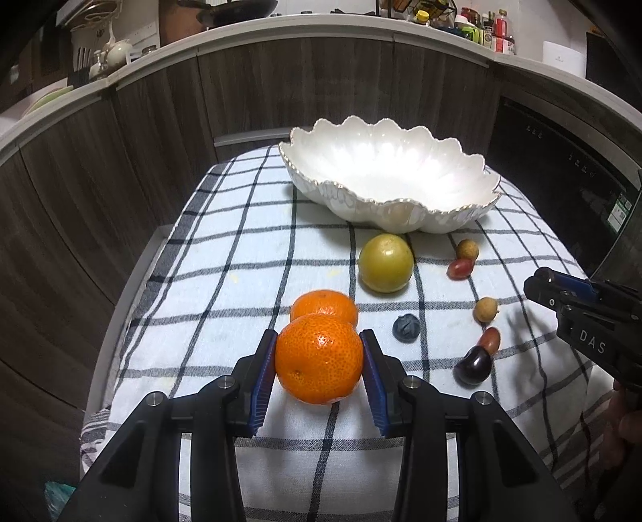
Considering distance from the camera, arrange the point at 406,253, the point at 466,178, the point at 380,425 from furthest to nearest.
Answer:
1. the point at 466,178
2. the point at 406,253
3. the point at 380,425

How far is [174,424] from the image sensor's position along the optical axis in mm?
60

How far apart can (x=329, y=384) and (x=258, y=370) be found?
30 millimetres

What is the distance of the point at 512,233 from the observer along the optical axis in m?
0.26

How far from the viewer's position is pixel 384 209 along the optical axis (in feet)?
0.65

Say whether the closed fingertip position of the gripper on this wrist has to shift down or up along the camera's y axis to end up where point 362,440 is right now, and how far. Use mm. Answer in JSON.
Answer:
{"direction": "down", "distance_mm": 71}

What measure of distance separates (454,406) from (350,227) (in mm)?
224

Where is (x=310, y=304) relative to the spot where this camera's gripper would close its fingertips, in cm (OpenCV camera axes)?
(-0.4, -1.5, 2.8)

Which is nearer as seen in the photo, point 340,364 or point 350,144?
point 340,364

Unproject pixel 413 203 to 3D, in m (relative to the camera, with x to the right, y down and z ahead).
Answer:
(0.076, -0.056, 0.180)

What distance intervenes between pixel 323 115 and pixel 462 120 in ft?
1.62

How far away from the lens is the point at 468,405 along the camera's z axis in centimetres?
6.4

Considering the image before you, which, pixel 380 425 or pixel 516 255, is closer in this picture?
pixel 380 425

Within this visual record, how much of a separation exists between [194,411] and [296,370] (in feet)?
0.16

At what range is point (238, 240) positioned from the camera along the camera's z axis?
256mm

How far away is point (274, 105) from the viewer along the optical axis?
24.70 inches

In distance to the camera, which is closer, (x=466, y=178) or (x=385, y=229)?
(x=385, y=229)

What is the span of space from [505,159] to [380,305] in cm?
81.8

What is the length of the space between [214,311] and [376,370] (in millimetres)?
156

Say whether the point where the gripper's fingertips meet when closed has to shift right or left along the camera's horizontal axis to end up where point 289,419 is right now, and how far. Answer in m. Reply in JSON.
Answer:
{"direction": "left", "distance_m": 0.018}

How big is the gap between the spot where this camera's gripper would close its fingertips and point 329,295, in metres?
0.04

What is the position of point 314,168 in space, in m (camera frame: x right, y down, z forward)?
(-0.004, -0.148, 0.325)

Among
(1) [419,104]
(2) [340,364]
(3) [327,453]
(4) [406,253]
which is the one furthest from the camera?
(1) [419,104]

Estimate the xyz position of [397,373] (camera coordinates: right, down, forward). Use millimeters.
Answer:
(30, 38, 84)

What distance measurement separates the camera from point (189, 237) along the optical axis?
0.850ft

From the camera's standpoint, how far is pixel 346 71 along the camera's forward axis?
54.7 centimetres

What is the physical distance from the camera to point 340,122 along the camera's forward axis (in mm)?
683
